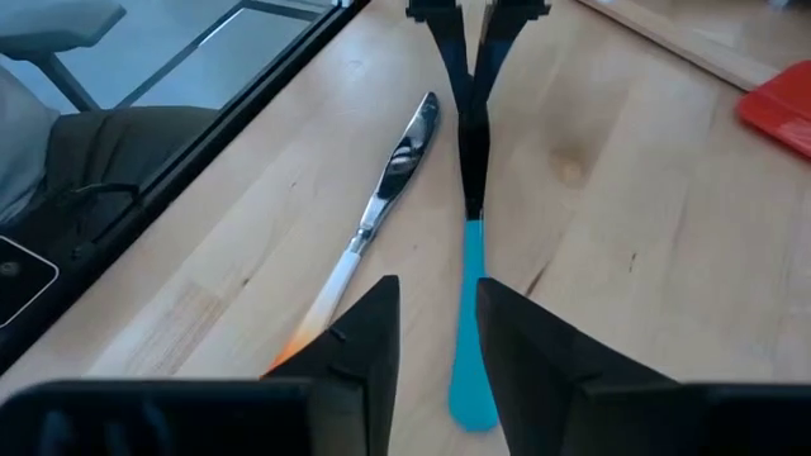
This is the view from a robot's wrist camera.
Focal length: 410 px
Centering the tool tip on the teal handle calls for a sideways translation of 0.018 metres to the right.
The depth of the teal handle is 0.177 metres.
